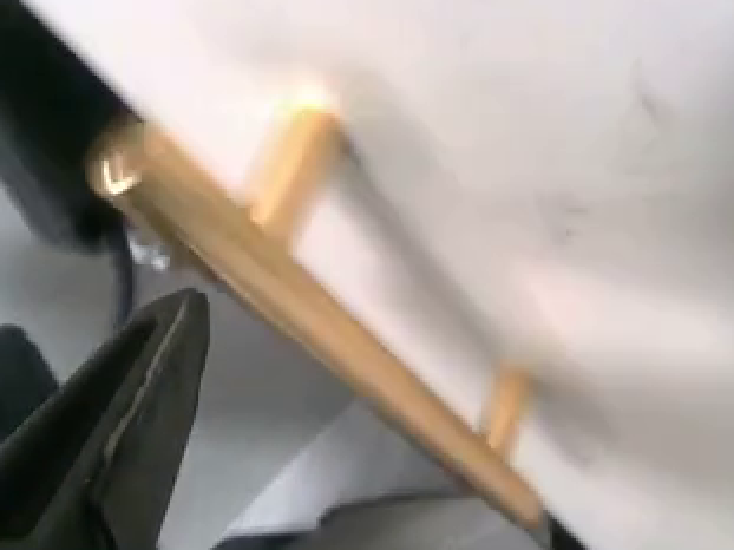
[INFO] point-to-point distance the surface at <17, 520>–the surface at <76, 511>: 0.2 inches
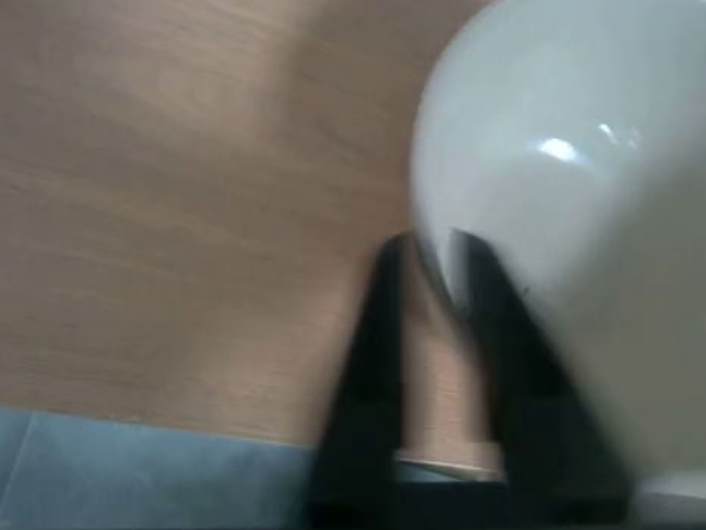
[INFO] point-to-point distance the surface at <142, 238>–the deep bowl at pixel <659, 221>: 6.4 inches
